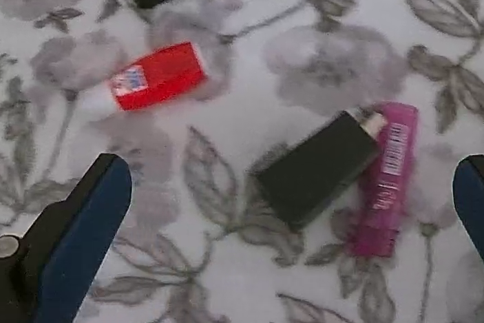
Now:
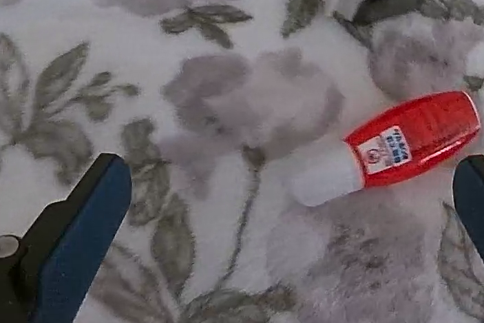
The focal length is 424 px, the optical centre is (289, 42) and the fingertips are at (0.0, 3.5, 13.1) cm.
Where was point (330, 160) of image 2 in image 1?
[106, 93]
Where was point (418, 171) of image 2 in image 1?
[156, 97]
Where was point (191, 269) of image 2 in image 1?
[31, 166]
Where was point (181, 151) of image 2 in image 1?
[34, 94]
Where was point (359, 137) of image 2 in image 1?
[115, 75]
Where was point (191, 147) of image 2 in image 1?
[38, 91]
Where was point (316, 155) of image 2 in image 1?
[99, 91]
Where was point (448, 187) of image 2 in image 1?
[197, 116]
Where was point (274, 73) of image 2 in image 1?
[88, 45]
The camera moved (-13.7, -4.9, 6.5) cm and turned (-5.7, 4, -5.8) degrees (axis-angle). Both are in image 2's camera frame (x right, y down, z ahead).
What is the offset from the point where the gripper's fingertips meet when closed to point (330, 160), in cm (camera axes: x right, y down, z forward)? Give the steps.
Match in image 1: (106, 93)
Lens distortion: too large to triangulate
Estimated depth ≈ 14.5 cm
Right of the camera ≈ 1.5 cm
Down from the camera ≈ 4.2 cm
From the fingertips = (right, down, depth) - fingertips = (1.5, 4.2, 14.5) - (0.0, 3.5, 13.1) = (1.5, 0.7, 1.4) cm
Between the fingers? maybe
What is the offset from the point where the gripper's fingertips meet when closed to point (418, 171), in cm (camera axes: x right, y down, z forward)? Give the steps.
Match in image 1: (156, 97)
Lens distortion: noticeable, but triangulation still works here
Without the rotation = (156, 97) rotated by (5.7, -4, 5.8) degrees = (121, 40)
Shift in x = 121 - 418 = -297 px
Pixels from centre = 121 - 289 = -168 px
Depth = (focal length * move right - pixels from centre * move ahead) / shift = (424 * (-13.7) - (-168) * 6.5) / (-297) = (-5808.8 - (-1092)) / (-297) = -4716.8 / (-297) = 15.9 cm
Right of the camera ≈ 5.2 cm
Down from the camera ≈ 5.2 cm
From the fingertips = (right, down, depth) - fingertips = (5.2, 5.2, 15.9) - (0.0, 3.5, 13.1) = (5.2, 1.7, 2.8) cm
Between the fingers? no
